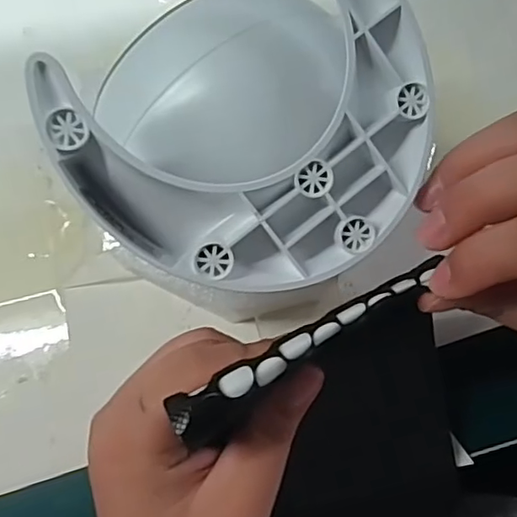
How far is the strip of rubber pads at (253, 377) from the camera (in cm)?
17.7
